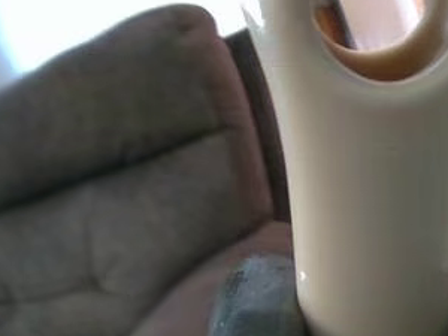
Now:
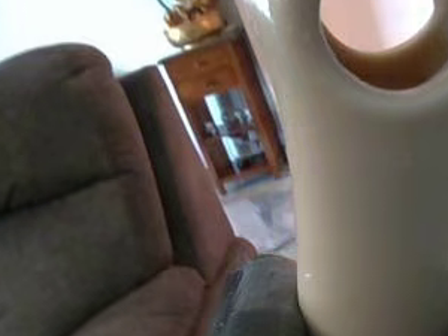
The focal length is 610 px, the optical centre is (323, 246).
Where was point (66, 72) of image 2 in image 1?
[175, 31]
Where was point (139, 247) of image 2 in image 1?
[242, 200]
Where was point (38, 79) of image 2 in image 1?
[150, 39]
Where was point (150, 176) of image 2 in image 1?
[252, 133]
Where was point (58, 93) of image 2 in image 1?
[169, 51]
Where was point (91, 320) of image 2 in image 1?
[197, 269]
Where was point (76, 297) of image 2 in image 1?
[183, 248]
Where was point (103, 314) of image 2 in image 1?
[208, 264]
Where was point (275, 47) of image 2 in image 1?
on the gripper
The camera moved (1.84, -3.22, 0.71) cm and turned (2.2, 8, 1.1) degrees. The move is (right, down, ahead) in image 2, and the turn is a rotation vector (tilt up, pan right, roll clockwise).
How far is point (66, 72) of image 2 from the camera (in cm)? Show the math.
Same point in image 1: (175, 31)
Lens distortion: small
Corrected for the turn = (175, 31) rotated by (-2.2, -8, -1.1) degrees = (80, 52)
Shift in y = 52 - 72 = -20 px
Pixels from centre = 52 - 246 = -194 px
Depth = (focal length · move down - pixels from centre · move ahead) / shift = (610 · (-3.22) - (-194) · 0.71) / (-20) = (-1964.2 - (-137.74)) / (-20) = -1826.46 / (-20) = 91.3 cm
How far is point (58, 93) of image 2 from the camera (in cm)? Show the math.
Same point in image 1: (169, 51)
Lens distortion: small
Corrected for the turn = (169, 51) rotated by (-2.2, -8, -1.1) degrees = (73, 72)
Shift in y = 72 - 93 = -21 px
Pixels from centre = 72 - 246 = -174 px
Depth = (focal length · move down - pixels from centre · move ahead) / shift = (610 · (-3.22) - (-174) · 0.71) / (-21) = (-1964.2 - (-123.54)) / (-21) = -1840.66 / (-21) = 87.7 cm
